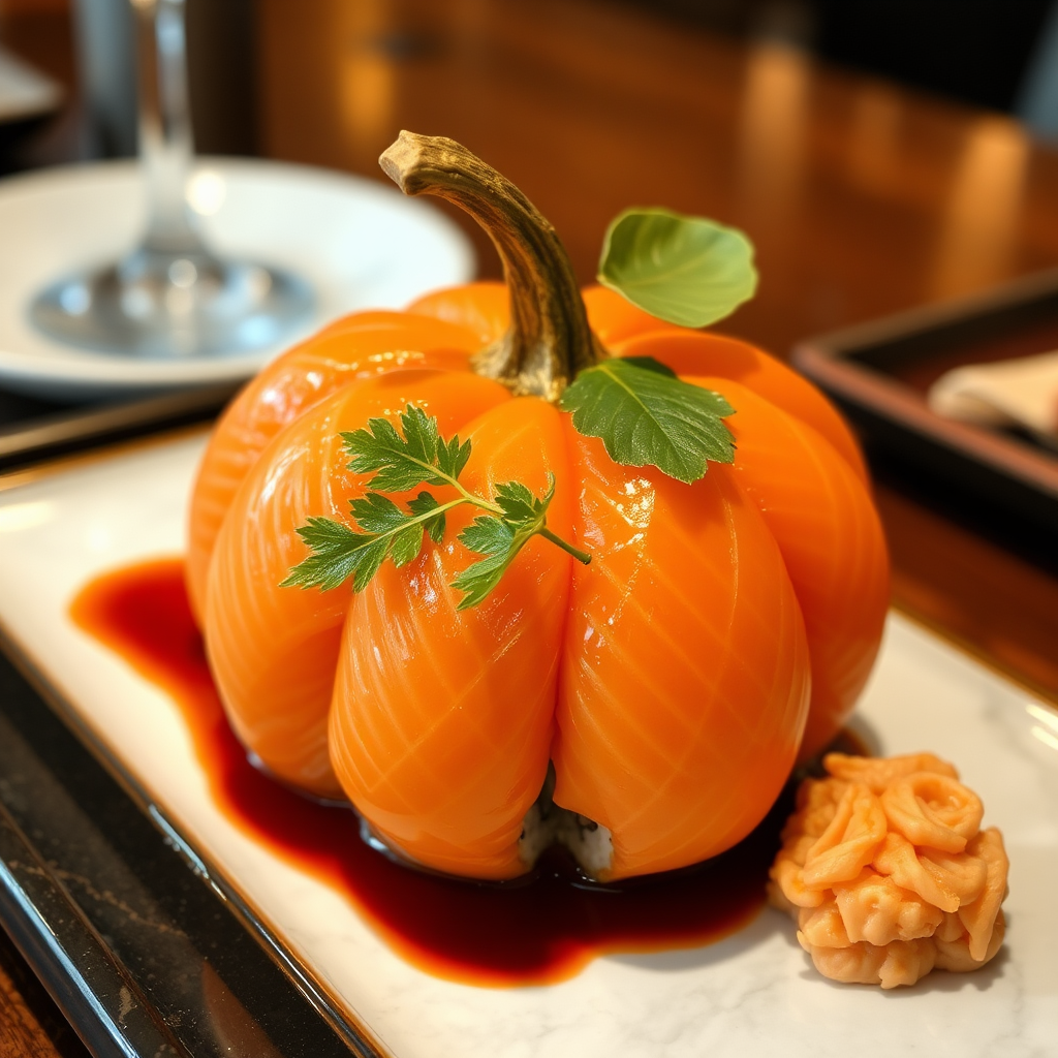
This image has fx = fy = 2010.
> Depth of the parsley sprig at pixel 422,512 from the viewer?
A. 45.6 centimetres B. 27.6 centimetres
B.
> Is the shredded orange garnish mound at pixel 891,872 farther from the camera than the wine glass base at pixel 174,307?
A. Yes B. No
B.
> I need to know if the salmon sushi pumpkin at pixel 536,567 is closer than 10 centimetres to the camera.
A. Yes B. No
B.
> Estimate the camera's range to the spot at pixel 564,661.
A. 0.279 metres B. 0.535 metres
A.
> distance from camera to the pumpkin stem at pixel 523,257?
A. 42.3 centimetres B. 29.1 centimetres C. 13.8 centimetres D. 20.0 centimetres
B.
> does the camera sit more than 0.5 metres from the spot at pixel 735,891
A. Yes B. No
B.
